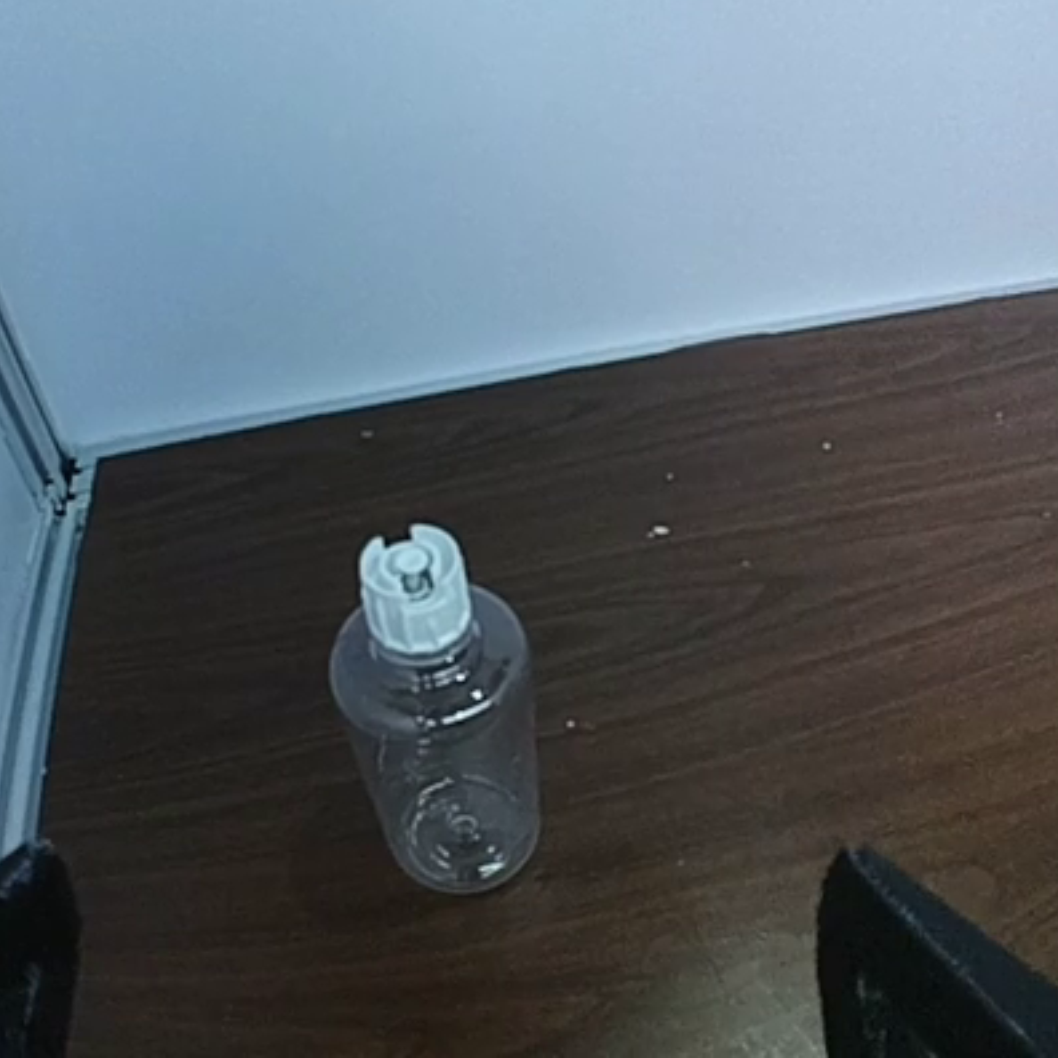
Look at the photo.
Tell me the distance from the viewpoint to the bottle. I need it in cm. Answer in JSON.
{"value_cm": 26.7}

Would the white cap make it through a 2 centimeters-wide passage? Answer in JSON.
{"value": false}

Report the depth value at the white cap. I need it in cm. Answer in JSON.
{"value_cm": 25.8}

